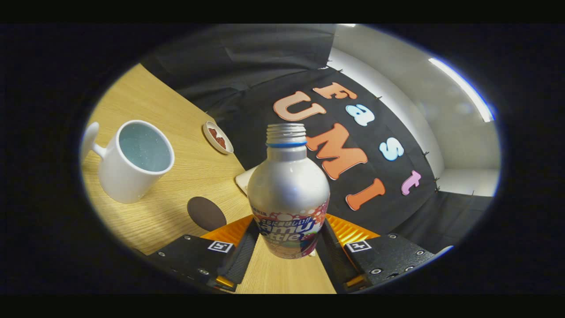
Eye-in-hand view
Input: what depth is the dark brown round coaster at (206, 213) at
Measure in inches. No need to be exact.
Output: 10 in
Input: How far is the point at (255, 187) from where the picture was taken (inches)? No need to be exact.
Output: 4 in
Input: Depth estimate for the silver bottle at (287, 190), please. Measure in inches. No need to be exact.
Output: 4 in
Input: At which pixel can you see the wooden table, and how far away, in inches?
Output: (186, 168), 11 in
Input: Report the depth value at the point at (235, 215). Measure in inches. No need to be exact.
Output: 15 in
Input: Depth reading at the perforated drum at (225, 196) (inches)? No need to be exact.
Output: not in frame
